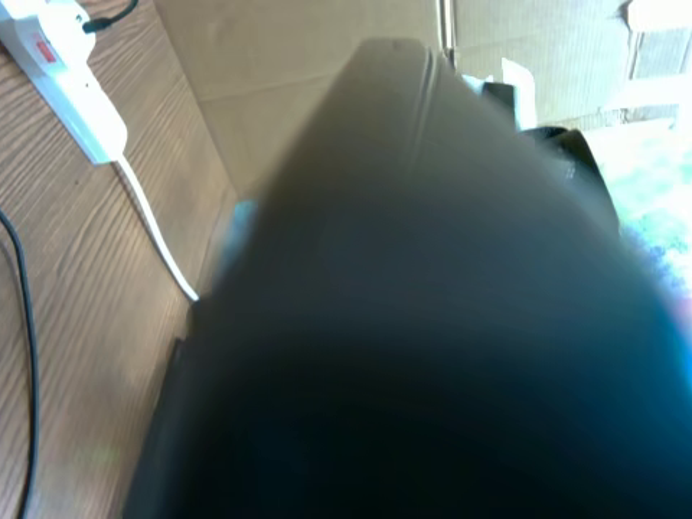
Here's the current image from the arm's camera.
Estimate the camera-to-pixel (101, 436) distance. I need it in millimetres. ~436 mm.
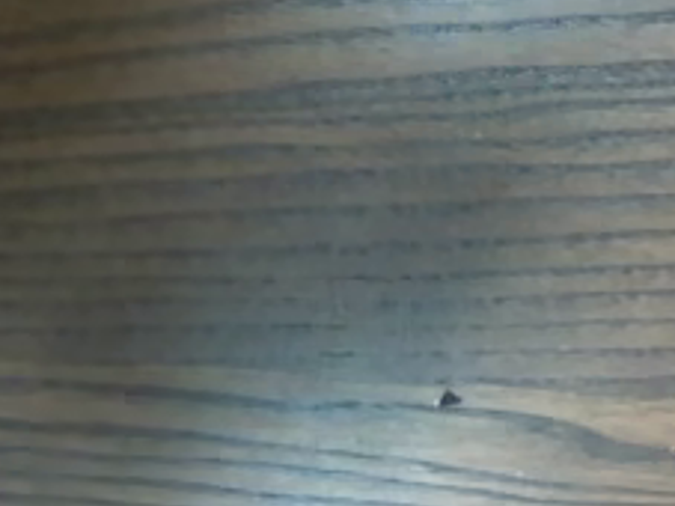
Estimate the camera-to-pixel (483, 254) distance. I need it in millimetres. ~198 mm.
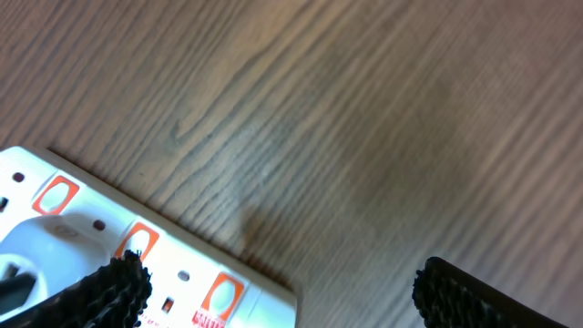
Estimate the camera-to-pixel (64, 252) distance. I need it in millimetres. ~130 mm.
